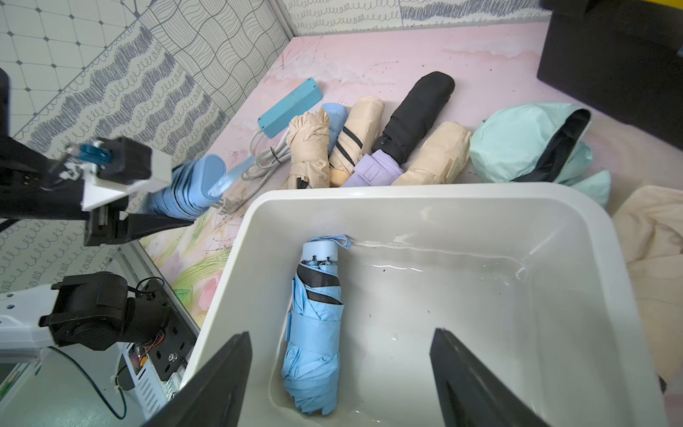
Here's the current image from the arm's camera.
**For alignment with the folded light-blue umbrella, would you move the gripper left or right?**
Left.

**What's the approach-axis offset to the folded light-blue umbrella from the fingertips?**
About 11.5 cm.

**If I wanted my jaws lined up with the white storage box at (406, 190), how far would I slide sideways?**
Right by 5.6 cm.

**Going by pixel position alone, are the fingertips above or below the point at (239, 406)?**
Above.

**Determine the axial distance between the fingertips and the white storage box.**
About 12.3 cm.

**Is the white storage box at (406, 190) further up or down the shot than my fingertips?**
Up.

